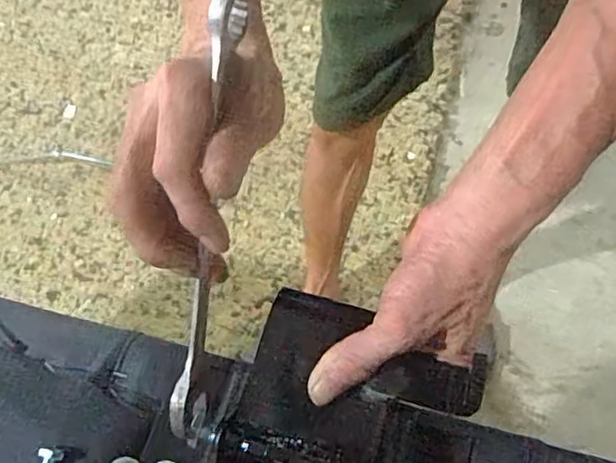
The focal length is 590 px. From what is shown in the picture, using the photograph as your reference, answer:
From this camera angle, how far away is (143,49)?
1.393 m

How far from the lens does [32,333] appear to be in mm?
370

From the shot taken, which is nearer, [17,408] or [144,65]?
[17,408]

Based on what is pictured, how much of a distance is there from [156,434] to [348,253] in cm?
78.5

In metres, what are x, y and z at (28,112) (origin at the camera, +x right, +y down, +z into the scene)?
(-0.622, -0.261, 1.318)

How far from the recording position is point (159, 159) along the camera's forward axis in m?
0.269

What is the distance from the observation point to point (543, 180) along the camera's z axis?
0.285 m

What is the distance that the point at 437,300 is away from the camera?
282 mm

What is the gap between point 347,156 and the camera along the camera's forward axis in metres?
0.808

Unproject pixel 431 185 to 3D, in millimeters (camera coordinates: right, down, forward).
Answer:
(250, -91, 1196)

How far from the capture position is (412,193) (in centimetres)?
115.9

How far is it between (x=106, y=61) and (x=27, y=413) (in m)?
1.184

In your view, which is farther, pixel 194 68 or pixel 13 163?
pixel 13 163

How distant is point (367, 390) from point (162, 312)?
0.817 meters

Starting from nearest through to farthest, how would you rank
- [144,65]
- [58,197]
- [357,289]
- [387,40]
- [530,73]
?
[530,73]
[387,40]
[357,289]
[58,197]
[144,65]

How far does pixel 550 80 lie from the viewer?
11.52 inches

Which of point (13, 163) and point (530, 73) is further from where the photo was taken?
point (13, 163)

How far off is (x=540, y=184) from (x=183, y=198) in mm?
170

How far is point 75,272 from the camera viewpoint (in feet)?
3.634

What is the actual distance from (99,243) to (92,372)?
0.826 m

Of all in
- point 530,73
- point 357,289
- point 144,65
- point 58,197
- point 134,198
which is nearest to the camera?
point 134,198

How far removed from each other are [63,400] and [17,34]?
134.4 centimetres

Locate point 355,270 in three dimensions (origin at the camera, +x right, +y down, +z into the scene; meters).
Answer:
(0.087, 0.074, 1.079)
